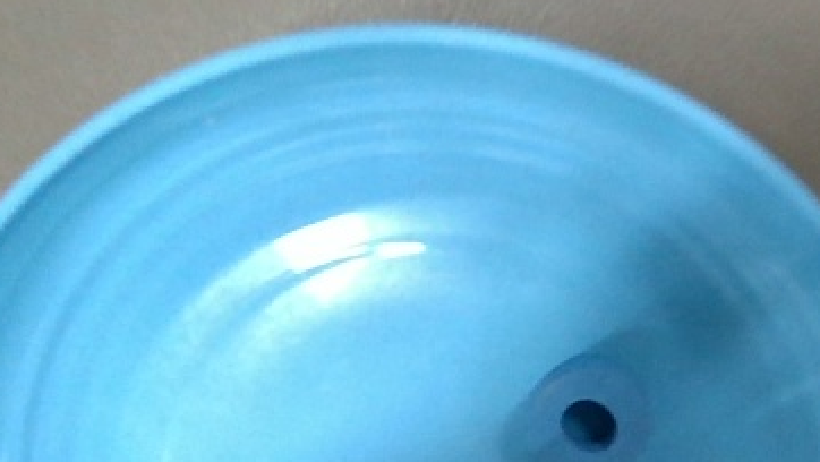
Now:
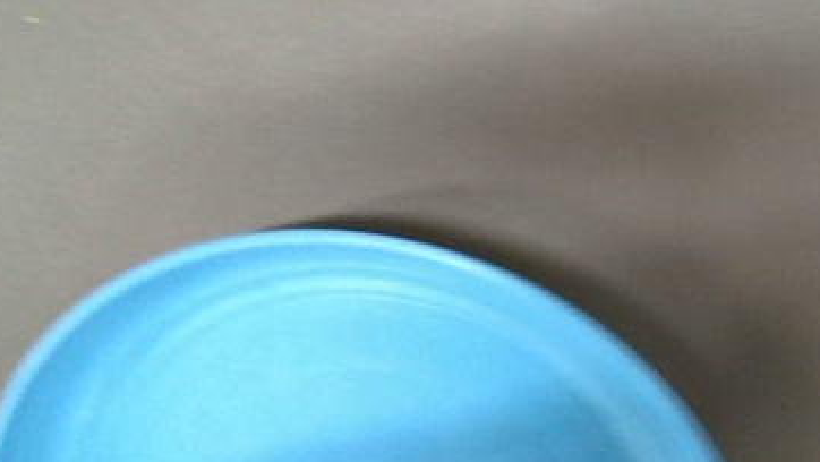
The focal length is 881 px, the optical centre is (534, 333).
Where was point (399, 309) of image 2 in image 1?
[325, 156]
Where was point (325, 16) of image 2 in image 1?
out of view
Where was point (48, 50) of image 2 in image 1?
out of view
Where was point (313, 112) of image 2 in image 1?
out of view
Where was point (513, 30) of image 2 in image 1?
out of view
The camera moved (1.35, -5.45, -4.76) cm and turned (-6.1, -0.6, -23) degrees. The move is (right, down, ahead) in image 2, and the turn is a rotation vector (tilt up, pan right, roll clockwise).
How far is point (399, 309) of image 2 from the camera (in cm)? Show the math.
Match in image 1: (325, 156)
Lens distortion: small
Without the rotation = (325, 156) rotated by (6.1, 0.6, 23) degrees = (435, -10)
Disparity in y = -10 − 309 = -319 px
Pixels from centre = -10 − 333 = -343 px
Depth = (focal length × move down − pixels from centre × move ahead) / disparity = (881 × (-5.45) − (-343) × (-4.76)) / (-319) = (-4801.45 − 1632.68) / (-319) = -6434.13 / (-319) = 20.2 cm
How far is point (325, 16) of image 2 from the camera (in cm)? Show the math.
Match in image 1: out of view, so can't triangulate
Depth by eye ≈ 19.2 cm
